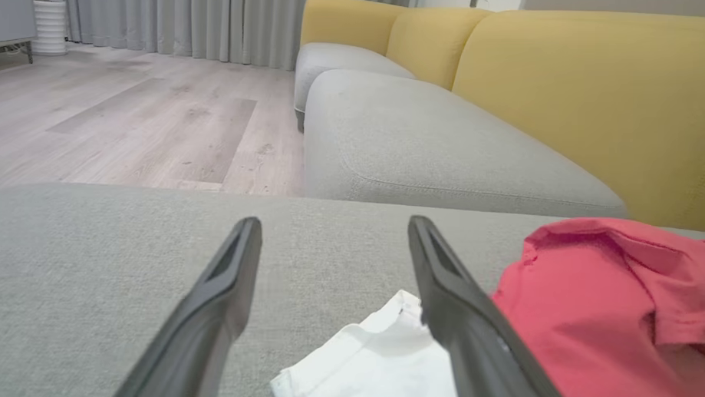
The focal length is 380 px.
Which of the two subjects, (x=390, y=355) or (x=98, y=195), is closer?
(x=390, y=355)

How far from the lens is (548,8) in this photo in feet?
5.08

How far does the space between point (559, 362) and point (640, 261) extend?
3.80 inches

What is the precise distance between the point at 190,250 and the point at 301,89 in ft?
5.22

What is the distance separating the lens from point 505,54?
49.78 inches

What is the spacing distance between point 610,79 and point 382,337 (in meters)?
0.89

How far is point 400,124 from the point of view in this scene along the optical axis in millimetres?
790

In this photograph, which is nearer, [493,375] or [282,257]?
[493,375]

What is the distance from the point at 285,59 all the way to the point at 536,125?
2813 mm

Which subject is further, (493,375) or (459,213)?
(459,213)

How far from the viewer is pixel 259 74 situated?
9.818ft

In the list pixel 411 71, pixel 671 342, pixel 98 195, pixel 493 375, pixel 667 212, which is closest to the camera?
pixel 493 375

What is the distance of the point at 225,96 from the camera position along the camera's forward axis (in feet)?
7.20

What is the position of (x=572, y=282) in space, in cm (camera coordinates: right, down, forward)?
(14.2, 5.4, 24.7)

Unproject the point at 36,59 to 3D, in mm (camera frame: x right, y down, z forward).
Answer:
(-2087, -921, 2306)

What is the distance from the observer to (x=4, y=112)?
1.43m

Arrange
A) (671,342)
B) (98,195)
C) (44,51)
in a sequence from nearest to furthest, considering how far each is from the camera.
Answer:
(671,342) → (98,195) → (44,51)

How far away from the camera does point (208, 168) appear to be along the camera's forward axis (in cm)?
127.8

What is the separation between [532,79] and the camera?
3.626ft

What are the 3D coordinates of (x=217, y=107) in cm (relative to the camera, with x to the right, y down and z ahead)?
(-71.9, -48.7, 196.1)

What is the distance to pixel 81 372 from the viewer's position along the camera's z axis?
17.9 cm

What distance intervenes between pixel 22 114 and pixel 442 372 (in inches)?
76.11

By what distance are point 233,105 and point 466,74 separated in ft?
4.04
